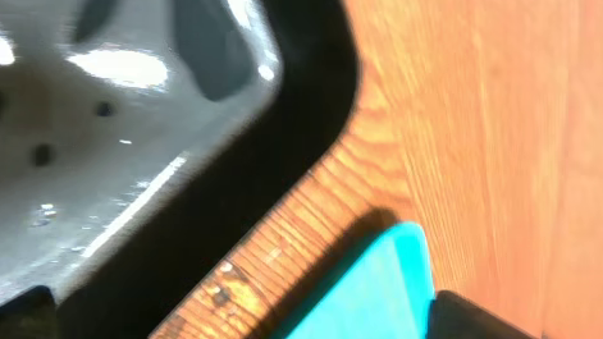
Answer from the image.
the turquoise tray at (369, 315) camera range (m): 0.32
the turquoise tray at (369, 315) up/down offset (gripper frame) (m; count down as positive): 0.17
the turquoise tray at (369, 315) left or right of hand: right
